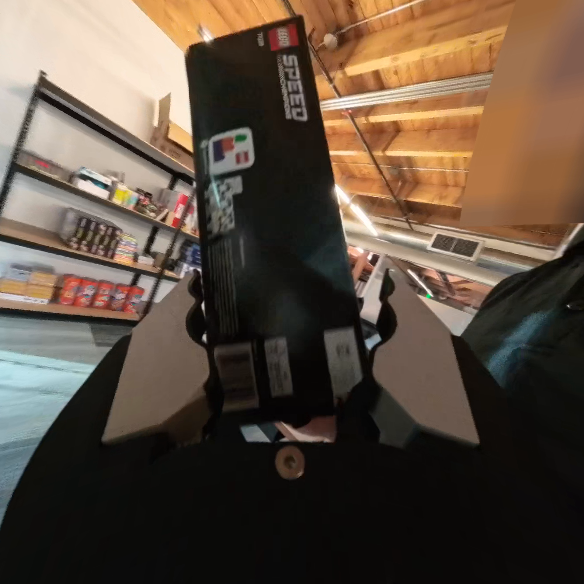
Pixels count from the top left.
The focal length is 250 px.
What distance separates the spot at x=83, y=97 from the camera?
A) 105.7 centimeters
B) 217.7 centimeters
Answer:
B) 217.7 centimeters
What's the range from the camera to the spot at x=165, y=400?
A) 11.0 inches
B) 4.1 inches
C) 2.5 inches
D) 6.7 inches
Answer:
C) 2.5 inches
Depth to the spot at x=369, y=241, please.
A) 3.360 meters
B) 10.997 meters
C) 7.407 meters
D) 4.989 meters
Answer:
D) 4.989 meters
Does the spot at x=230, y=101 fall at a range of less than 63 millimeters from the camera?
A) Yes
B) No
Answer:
B) No
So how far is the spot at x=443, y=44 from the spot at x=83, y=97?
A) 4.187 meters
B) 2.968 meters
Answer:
B) 2.968 meters
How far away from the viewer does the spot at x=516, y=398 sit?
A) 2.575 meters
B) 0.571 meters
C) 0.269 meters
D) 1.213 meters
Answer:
C) 0.269 meters
